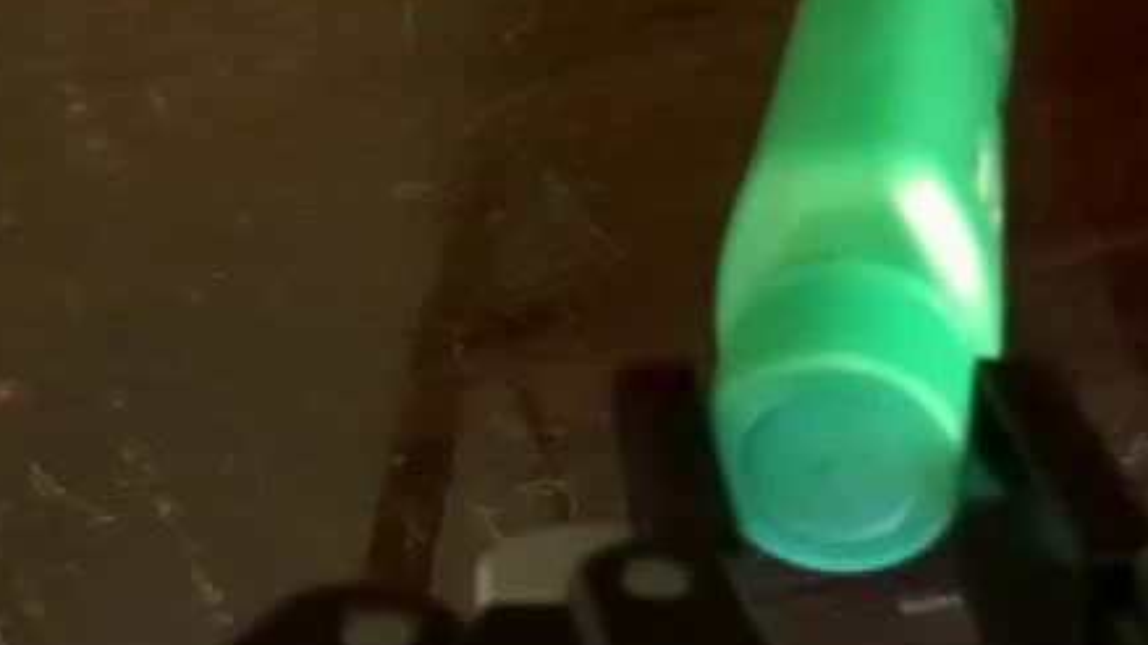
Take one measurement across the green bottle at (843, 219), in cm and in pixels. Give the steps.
True size ≈ 2.5 cm
Edges: (733, 215), (1000, 226)
Size in pixels = √((1000 − 733)² + (226 − 215)²) = 267 px
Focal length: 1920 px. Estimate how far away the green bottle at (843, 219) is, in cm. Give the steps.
Distance from the camera = focal length × true size / size in pixels = 1920 × 2.5 / 267 = 18.0 cm
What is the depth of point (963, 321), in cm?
17.2
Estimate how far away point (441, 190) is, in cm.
31.0
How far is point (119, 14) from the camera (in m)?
0.300
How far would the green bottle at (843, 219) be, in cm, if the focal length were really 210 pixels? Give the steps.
Distance from the camera = focal length × true size / size in pixels = 210 × 2.5 / 267 = 2.0 cm
